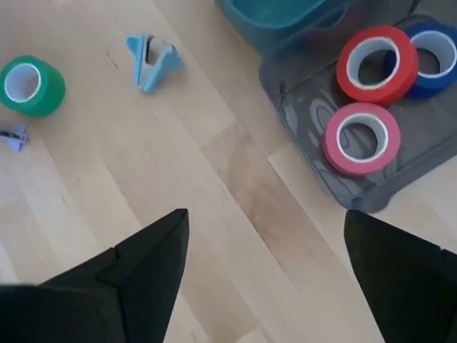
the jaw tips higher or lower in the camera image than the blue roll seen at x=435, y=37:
lower
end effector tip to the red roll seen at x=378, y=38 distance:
223 mm
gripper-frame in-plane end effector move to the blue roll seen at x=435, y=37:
158 mm to the right / 70 mm up
